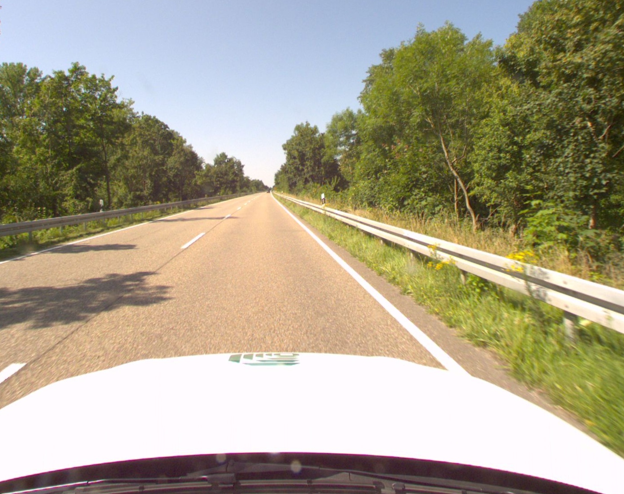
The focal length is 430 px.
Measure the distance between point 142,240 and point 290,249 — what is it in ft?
17.8

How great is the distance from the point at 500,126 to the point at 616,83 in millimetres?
3059

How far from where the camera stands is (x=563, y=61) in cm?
863

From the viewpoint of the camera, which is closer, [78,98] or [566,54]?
[566,54]

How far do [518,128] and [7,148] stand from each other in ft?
76.5

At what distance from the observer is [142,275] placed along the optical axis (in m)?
7.84

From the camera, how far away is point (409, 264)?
24.6 ft

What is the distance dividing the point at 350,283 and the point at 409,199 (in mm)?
9525

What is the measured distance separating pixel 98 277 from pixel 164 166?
1482 inches

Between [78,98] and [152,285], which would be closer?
[152,285]

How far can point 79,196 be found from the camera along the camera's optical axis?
31286 millimetres

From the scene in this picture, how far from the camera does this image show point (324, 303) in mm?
6057

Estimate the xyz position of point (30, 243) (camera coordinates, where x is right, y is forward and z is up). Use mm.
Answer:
(-8332, 11985, 44)

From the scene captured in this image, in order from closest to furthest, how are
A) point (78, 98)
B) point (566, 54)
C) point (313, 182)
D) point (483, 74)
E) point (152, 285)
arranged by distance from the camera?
point (152, 285)
point (566, 54)
point (483, 74)
point (78, 98)
point (313, 182)

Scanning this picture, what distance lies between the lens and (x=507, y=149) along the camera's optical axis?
464 inches

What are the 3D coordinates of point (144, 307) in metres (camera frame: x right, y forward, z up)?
(-2.25, 5.72, -0.79)

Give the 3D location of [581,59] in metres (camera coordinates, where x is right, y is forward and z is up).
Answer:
(5.07, 8.58, 3.55)

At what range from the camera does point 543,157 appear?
1025 centimetres

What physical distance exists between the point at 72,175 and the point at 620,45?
1300 inches

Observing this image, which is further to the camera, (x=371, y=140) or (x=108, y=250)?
(x=371, y=140)

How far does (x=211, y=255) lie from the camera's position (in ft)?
33.6

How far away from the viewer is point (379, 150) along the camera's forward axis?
2057 cm

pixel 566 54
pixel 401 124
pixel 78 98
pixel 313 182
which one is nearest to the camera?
pixel 566 54
